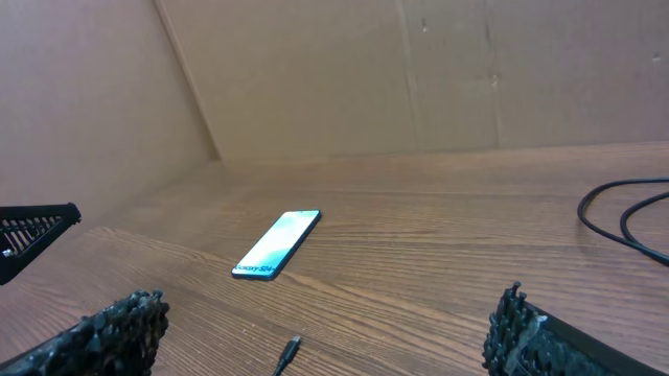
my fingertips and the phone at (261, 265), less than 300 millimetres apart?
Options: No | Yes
No
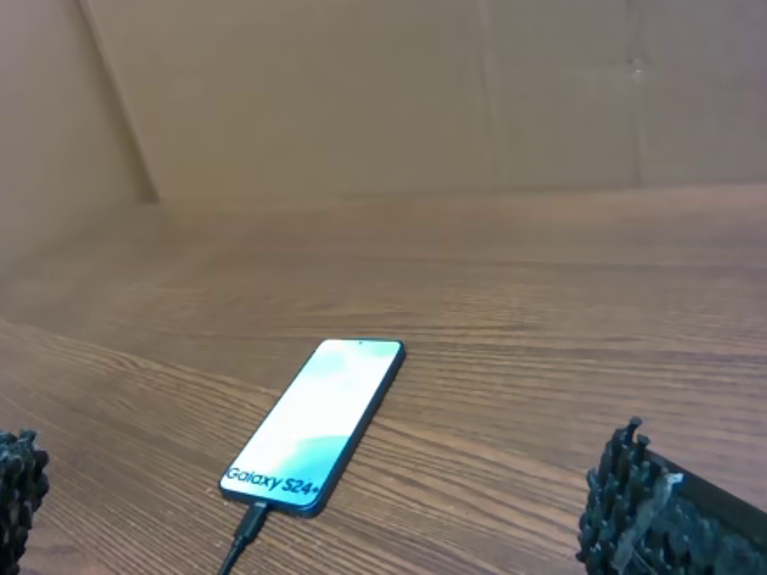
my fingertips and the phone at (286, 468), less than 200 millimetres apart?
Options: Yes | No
No
